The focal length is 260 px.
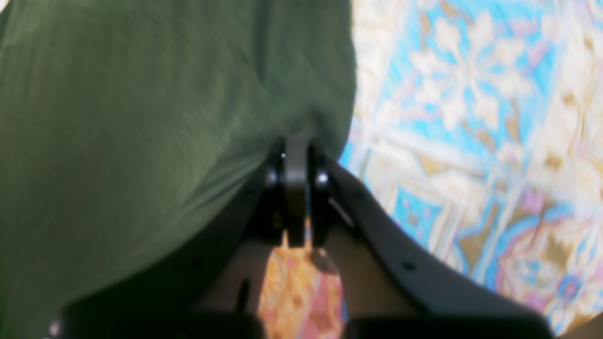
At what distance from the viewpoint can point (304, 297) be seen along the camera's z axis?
18.4 cm

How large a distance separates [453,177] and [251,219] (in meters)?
0.135

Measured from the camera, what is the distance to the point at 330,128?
0.167m

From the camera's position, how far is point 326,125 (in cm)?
16.6

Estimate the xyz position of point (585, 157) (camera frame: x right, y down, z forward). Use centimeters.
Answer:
(15.4, -0.7, 13.7)

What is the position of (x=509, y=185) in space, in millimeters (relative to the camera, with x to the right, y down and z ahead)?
(120, 9, 148)

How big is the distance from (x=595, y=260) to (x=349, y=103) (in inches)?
6.34

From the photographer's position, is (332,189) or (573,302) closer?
(332,189)

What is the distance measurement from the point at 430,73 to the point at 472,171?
6.4cm

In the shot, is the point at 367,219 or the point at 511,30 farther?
the point at 511,30

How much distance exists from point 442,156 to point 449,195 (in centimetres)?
2.4

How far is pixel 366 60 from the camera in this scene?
16.9 centimetres

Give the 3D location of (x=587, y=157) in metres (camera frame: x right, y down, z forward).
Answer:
(0.155, -0.007, 0.137)

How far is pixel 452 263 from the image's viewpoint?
15.7 cm

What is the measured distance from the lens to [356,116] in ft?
0.563

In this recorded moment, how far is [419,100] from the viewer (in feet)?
0.525

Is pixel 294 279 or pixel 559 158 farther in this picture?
pixel 294 279

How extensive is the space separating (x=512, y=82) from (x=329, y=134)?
108 millimetres

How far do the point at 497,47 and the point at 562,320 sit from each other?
0.158 meters

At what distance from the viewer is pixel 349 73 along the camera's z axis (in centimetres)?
16.8

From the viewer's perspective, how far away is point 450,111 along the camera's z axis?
6.11 inches
